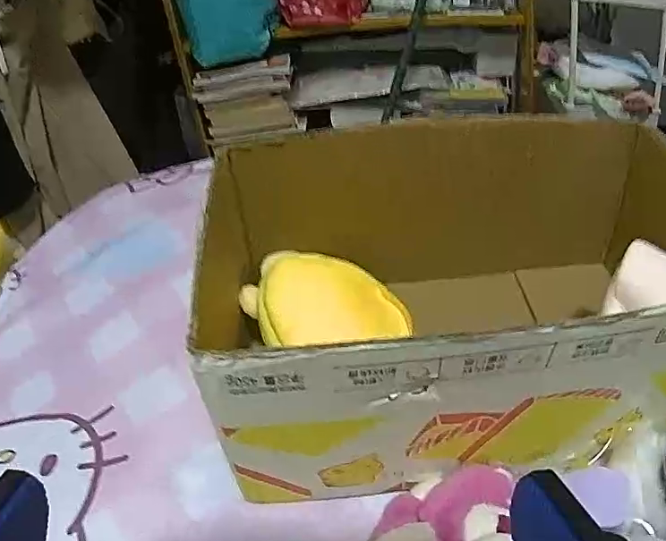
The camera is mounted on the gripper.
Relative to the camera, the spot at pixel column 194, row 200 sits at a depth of 19.3 inches.
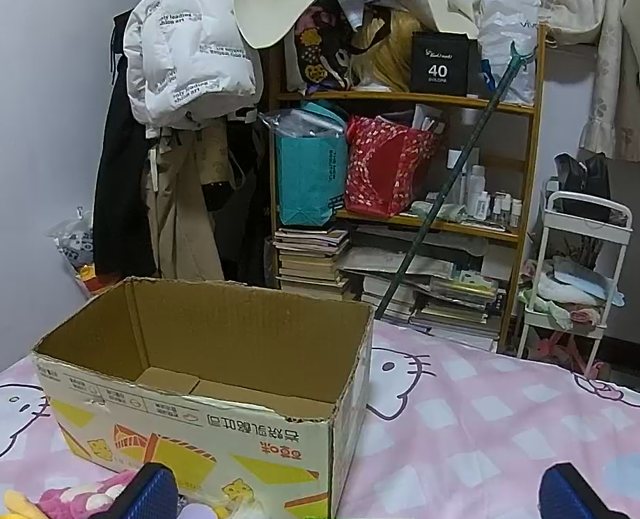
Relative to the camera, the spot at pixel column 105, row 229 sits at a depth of 44.1 inches.
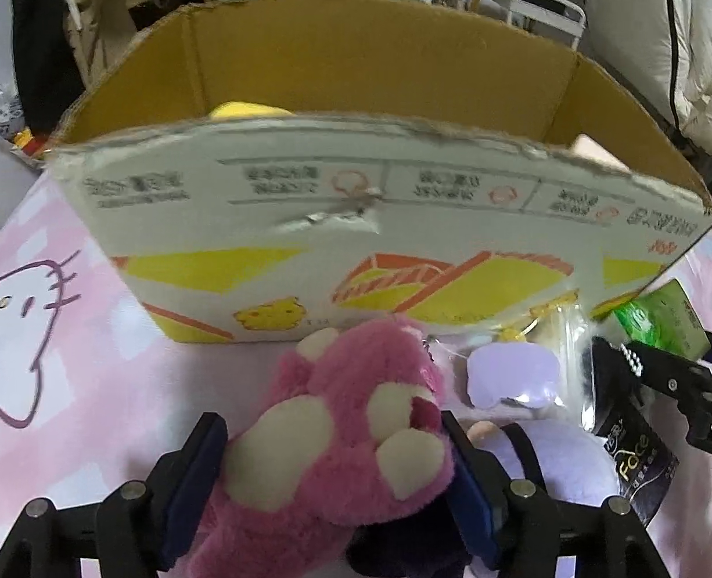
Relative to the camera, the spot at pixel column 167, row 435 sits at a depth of 5.0 inches.
